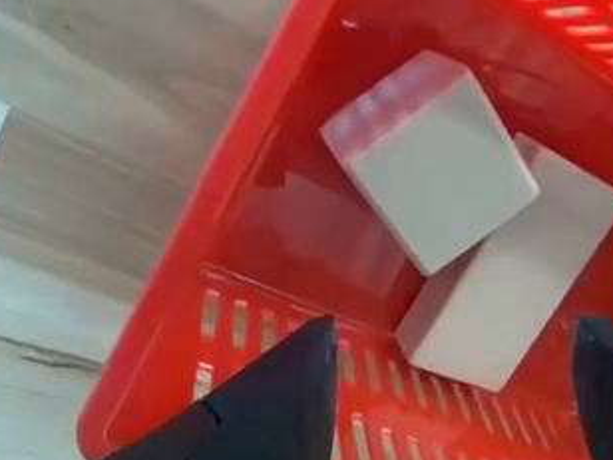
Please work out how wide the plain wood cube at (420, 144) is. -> approximately 2.8 cm
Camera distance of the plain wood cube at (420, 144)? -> approximately 11.9 cm
